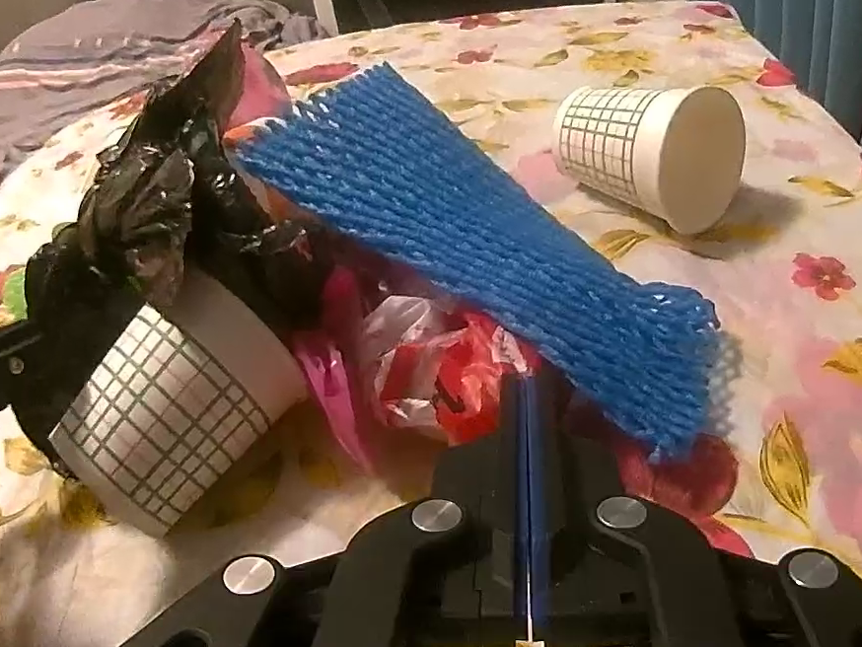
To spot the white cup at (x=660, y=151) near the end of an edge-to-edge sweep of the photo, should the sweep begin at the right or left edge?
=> Left.
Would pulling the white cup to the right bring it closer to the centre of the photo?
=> No.
